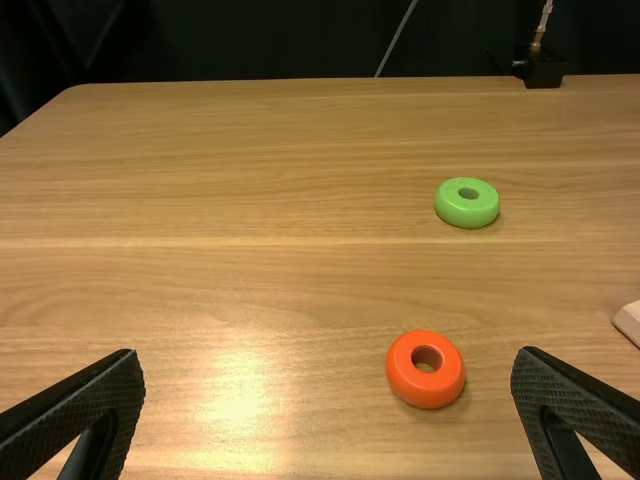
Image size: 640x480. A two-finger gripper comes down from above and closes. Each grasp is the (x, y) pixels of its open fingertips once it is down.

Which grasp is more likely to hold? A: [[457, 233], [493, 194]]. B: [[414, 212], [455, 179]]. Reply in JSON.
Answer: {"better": "A", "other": "slips"}

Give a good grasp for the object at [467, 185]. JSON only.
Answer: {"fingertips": [[422, 199], [510, 219]]}

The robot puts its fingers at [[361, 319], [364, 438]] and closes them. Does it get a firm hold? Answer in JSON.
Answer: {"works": false, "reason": "misses"}

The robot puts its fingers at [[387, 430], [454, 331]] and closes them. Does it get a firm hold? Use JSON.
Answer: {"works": true}

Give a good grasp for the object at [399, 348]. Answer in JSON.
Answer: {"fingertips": [[367, 356], [480, 397]]}

